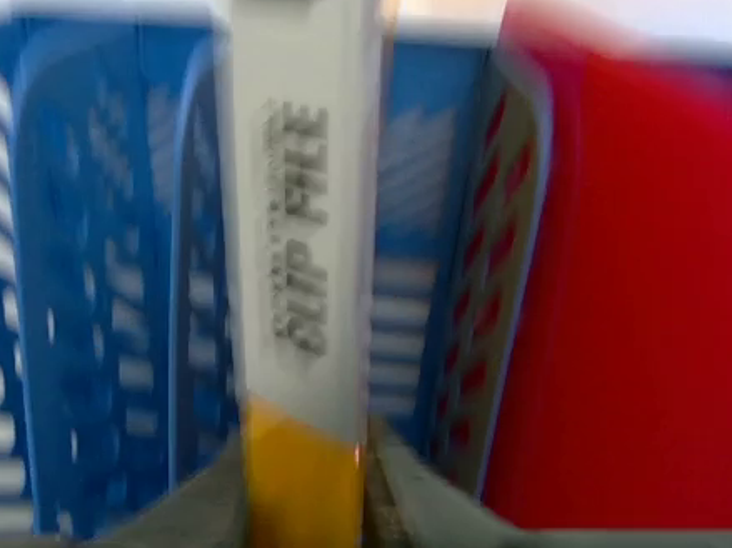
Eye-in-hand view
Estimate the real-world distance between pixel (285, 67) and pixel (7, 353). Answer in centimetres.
It comes to 25.2 cm.
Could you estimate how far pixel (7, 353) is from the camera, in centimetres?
Maybe 27.1 cm.
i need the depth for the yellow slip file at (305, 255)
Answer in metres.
Somewhere near 0.083 m.
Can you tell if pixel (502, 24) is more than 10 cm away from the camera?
Yep
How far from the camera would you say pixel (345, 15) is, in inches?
About 2.8 in.
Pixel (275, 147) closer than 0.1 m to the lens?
Yep
